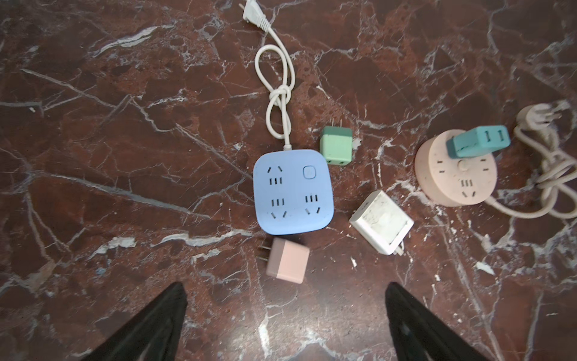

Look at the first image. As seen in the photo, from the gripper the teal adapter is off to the right.
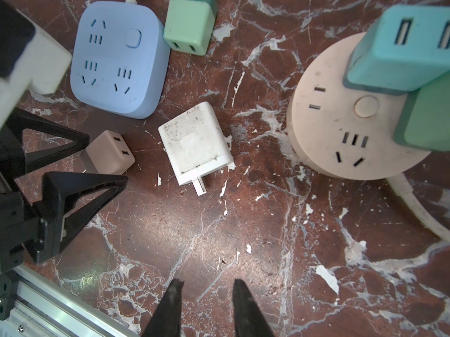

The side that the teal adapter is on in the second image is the right.
